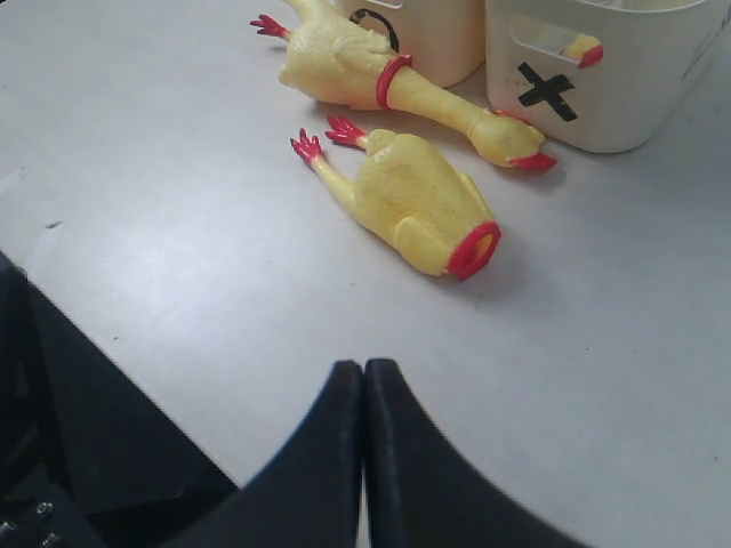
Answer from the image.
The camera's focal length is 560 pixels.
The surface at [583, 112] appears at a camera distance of 45.8 centimeters.
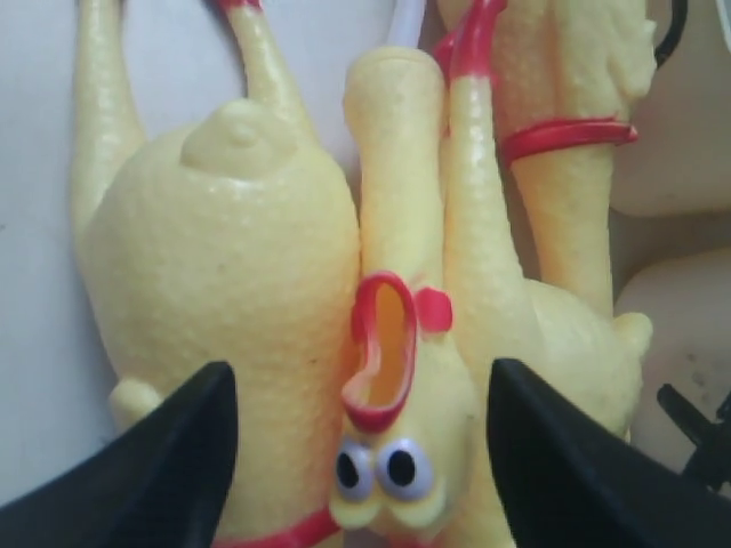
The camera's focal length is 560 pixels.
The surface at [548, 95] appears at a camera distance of 21.0 centimeters.
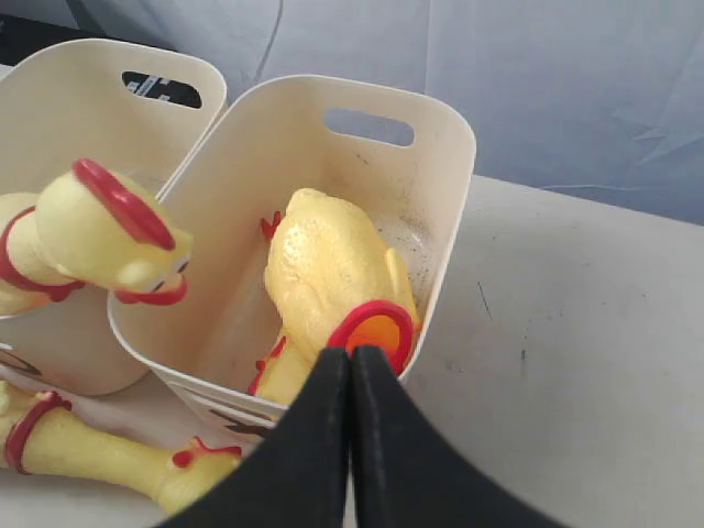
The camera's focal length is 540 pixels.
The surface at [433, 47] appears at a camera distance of 57.8 centimeters.
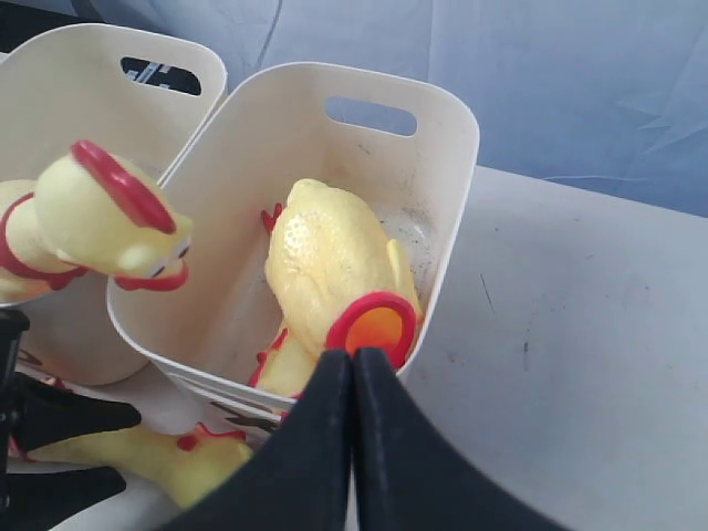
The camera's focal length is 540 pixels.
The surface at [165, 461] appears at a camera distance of 33.9 centimeters.
